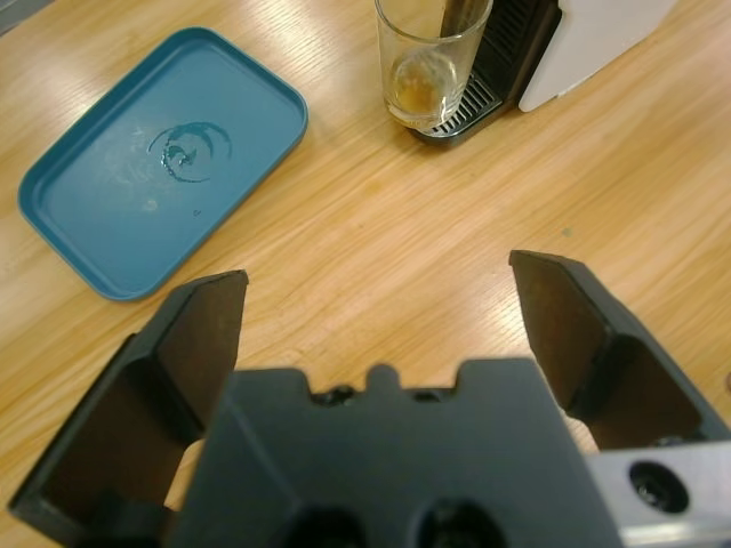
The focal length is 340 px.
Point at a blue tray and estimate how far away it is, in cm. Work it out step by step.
Location: (128, 193)
Edge pixels: (64, 259), (255, 62)
Apparent size = sqrt((255 - 64)^2 + (259 - 62)^2) = 274 px
Real size: about 24.1 cm
Distance from the camera = focal length * real size / apparent size = 340 * 24.1 / 274 = 29.9 cm
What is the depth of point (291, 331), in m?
0.276
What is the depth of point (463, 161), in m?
0.301
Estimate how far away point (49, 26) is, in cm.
33.5
